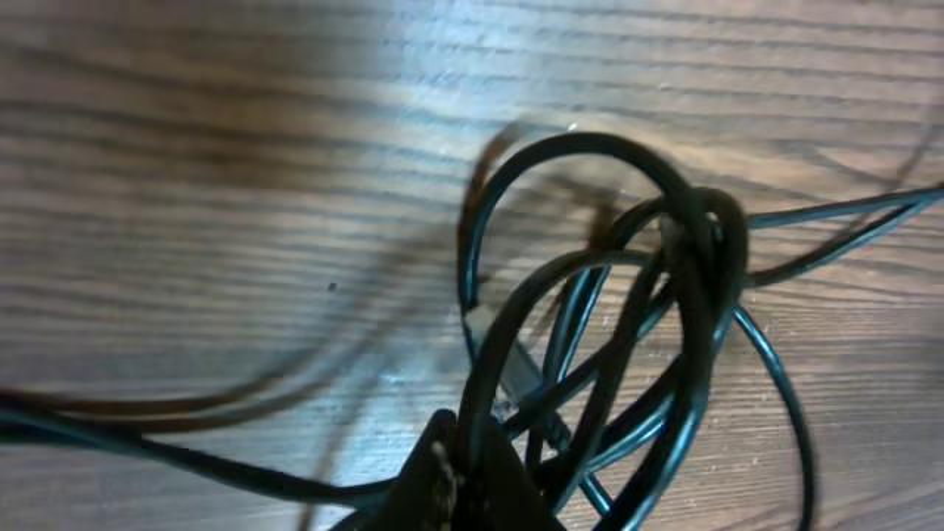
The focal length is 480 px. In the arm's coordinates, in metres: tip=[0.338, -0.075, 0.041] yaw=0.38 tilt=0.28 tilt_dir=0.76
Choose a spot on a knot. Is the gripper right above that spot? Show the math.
Knot: at (705, 242)
Where the gripper would land: (424, 321)
Error right in the picture ≈ 0.056 m
Error up in the picture ≈ 0.034 m
Picture right, in the arm's axes = (cos(yaw), sin(yaw)) = (cos(0.38), sin(0.38)) = (0.929, 0.371)
Picture up, in the arm's axes = (-sin(yaw), cos(yaw)) = (-0.371, 0.929)
Move = error right × picture right + error up × picture up = 0.056 × (0.929, 0.371) + 0.034 × (-0.371, 0.929) = (0.039, 0.052) m
Goal = tip + move = (0.338, -0.075) + (0.039, 0.052) = (0.377, -0.023) m
Length of the move = √(0.039² + 0.052²) = 0.065 m
Lined up (within 0.02 m)? 0.065 ≥ 0.02, so no
